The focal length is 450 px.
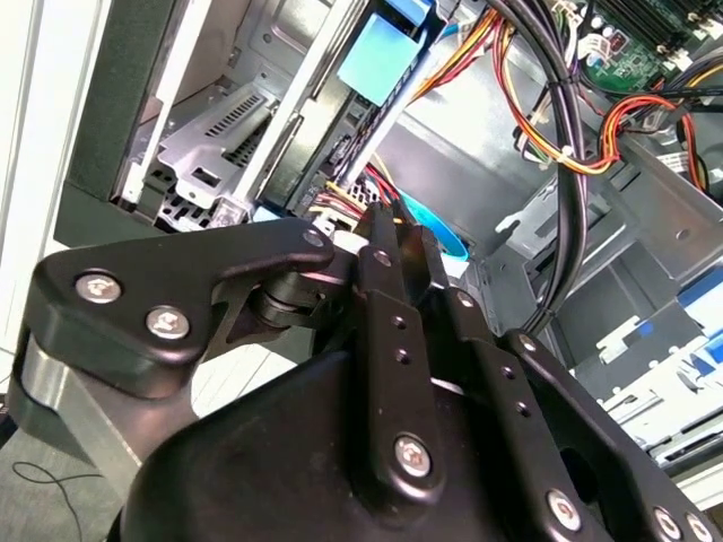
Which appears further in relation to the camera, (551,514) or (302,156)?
(302,156)

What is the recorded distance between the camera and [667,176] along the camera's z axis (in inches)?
9.39

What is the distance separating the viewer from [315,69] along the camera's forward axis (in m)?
0.170

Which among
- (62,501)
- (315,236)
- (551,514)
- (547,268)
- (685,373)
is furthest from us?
(62,501)

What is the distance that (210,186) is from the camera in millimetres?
206

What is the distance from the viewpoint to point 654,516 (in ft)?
0.255

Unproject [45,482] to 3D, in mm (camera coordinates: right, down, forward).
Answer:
(-1638, 1117, 2302)

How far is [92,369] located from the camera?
0.225 feet

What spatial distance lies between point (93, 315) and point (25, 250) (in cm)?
47.1

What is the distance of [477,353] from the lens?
9.7 cm

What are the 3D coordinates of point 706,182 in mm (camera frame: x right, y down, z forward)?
(246, -61, 314)

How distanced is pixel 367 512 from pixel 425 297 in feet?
0.238

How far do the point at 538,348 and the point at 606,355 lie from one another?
4.74 inches

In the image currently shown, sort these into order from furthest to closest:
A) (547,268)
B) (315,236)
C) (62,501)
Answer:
1. (62,501)
2. (547,268)
3. (315,236)

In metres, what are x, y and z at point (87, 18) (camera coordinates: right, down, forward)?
(-0.194, -0.178, 0.314)

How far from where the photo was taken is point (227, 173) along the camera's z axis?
221 millimetres

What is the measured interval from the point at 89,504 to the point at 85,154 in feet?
9.523

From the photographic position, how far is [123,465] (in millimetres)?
64

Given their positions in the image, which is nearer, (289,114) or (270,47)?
(289,114)

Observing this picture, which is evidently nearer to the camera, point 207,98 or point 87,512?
point 207,98

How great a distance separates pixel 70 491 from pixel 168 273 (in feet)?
9.663

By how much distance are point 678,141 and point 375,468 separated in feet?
1.106

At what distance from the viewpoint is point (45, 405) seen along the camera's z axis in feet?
0.249
